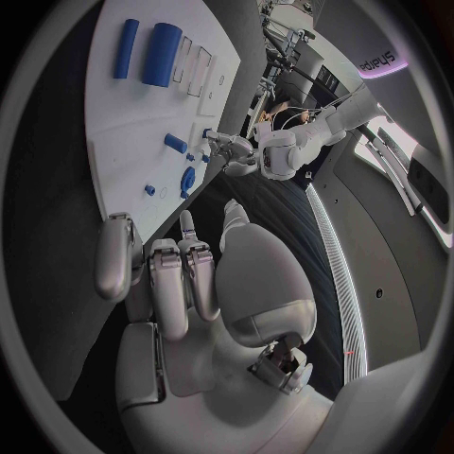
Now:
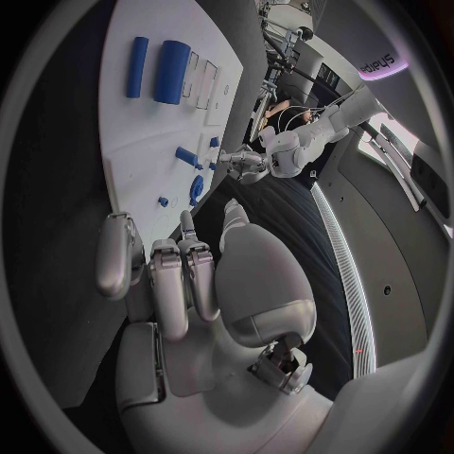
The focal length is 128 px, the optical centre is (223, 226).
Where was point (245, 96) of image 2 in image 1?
[242, 91]
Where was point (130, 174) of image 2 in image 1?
[114, 158]
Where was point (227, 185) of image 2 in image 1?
[222, 182]
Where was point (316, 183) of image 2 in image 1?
[311, 184]
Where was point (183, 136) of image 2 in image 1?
[174, 123]
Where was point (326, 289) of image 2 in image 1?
[318, 290]
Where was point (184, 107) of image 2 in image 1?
[176, 93]
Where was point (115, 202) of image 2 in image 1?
[99, 187]
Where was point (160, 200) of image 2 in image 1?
[146, 188]
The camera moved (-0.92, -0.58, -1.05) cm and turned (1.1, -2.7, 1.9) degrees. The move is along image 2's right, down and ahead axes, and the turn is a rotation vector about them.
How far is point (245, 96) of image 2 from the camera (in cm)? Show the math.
In image 1: (242, 91)
Lens distortion: too large to triangulate
Depth by eye ≈ 40.6 cm
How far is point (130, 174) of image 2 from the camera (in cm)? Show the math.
In image 1: (114, 158)
Lens distortion: too large to triangulate
Depth by eye ≈ 11.8 cm
